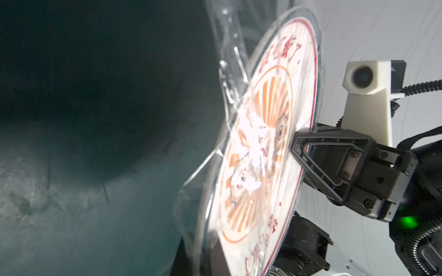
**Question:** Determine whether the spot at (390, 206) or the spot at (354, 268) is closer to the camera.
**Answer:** spot at (390, 206)

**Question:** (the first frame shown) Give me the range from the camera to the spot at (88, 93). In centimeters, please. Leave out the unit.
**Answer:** 13.4

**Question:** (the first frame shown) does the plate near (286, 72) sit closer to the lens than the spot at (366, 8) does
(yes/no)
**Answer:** Yes

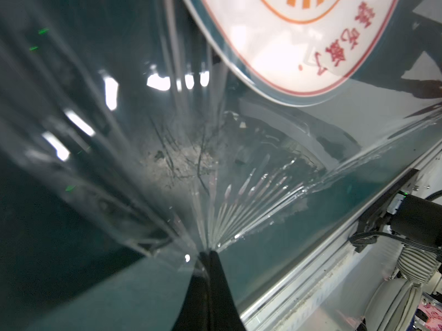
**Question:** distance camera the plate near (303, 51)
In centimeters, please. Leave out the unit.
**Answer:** 9.1

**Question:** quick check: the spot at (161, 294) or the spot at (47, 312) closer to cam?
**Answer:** spot at (47, 312)

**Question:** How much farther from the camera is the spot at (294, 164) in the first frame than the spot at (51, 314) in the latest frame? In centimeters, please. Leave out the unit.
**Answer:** 15.4

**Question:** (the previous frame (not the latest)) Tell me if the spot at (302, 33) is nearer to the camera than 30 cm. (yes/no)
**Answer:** Yes

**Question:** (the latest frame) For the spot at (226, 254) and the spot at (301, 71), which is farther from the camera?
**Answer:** spot at (226, 254)

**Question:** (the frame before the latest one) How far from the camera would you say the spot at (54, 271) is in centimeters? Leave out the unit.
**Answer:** 14.0

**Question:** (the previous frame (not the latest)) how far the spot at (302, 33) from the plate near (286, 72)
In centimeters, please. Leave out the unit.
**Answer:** 2.7

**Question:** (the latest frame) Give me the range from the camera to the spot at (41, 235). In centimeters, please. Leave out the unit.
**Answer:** 6.5

